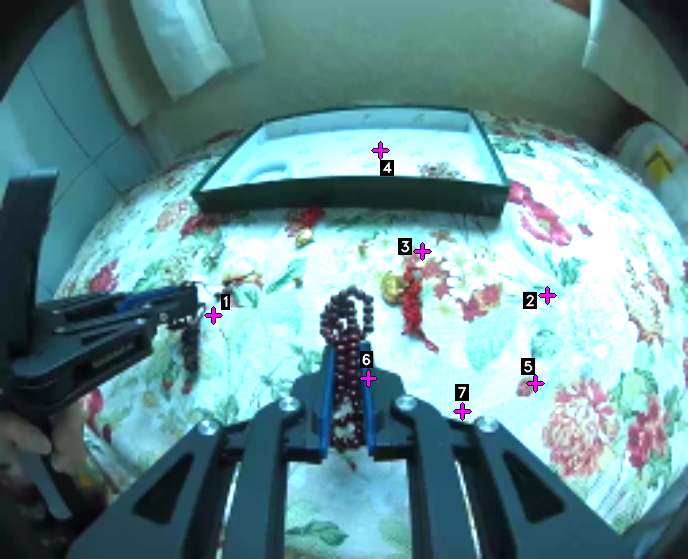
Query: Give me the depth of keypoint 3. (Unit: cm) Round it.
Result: Close to 19 centimeters.
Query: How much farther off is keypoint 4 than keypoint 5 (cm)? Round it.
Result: 17 centimeters, approximately.
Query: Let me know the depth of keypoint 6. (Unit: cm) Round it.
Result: It's roughly 9 centimeters from the lens.
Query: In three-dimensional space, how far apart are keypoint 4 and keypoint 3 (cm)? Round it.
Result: roughly 17 centimeters
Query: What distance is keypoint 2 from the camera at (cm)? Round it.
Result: Approximately 15 centimeters.
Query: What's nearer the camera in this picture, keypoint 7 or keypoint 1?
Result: Should be keypoint 7.
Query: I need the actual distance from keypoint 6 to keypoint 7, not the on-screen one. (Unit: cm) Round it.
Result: Straight line: 7 centimeters.
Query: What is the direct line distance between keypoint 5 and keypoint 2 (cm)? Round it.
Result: My estimate is 7 centimeters.
